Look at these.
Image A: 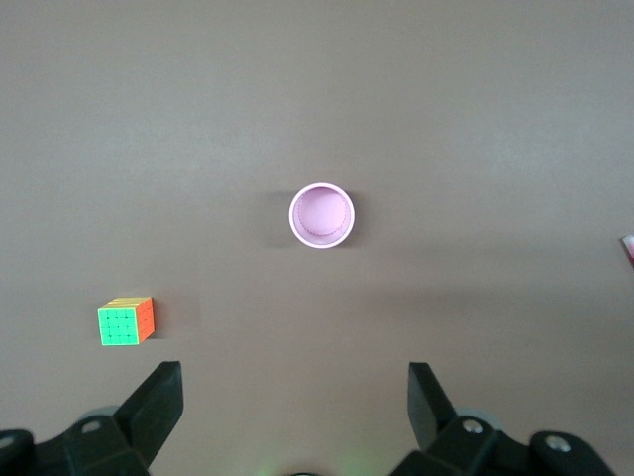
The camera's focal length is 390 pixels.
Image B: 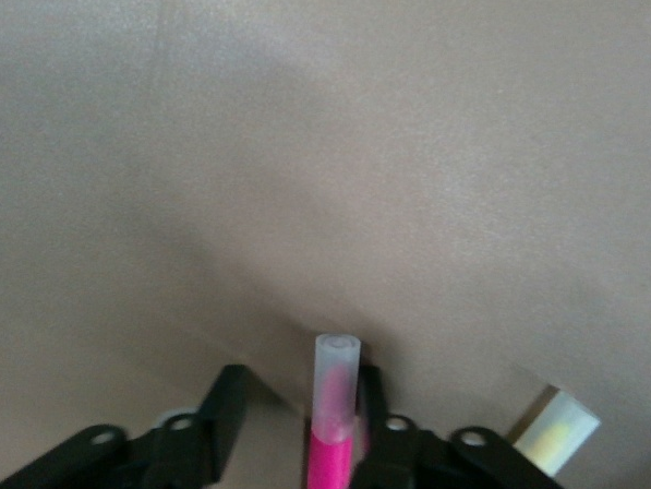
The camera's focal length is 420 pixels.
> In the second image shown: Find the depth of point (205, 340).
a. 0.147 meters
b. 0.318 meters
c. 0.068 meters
a. 0.147 meters
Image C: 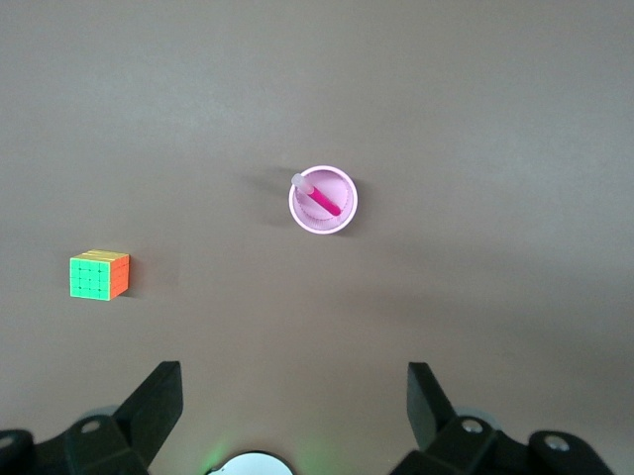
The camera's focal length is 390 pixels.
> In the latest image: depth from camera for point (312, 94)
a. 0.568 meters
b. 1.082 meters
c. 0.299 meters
a. 0.568 meters
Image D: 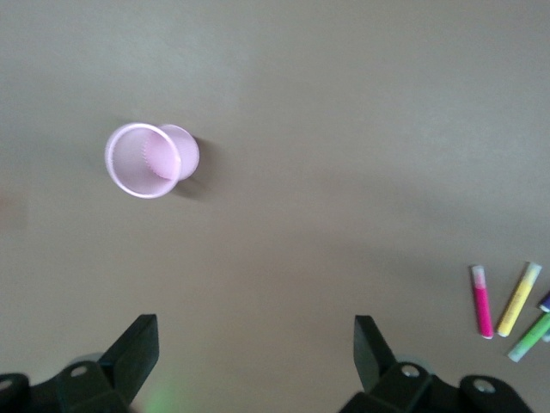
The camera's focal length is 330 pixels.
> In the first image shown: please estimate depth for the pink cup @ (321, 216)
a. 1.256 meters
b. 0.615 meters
b. 0.615 meters
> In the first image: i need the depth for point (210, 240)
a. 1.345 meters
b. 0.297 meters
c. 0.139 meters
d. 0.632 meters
d. 0.632 meters
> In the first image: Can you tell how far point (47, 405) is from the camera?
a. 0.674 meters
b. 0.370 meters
a. 0.674 meters
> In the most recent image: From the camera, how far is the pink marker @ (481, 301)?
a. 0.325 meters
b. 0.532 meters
b. 0.532 meters
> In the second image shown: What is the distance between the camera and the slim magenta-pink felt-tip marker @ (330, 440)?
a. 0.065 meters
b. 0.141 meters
b. 0.141 meters
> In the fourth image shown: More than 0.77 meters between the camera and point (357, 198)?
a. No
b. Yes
a. No
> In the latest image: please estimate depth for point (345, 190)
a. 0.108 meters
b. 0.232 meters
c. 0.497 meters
c. 0.497 meters
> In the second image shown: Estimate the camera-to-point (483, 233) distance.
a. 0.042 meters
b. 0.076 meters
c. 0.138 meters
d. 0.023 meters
c. 0.138 meters
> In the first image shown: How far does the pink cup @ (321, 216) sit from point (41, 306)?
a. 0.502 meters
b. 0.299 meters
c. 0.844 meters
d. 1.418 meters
a. 0.502 meters
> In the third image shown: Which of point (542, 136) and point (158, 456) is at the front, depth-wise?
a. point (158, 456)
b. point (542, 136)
b. point (542, 136)
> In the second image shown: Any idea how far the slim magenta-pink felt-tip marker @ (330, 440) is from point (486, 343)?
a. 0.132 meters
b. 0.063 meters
b. 0.063 meters
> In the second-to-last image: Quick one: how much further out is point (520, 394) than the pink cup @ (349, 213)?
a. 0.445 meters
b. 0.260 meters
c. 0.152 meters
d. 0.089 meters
c. 0.152 meters
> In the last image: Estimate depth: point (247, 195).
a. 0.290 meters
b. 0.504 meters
b. 0.504 meters
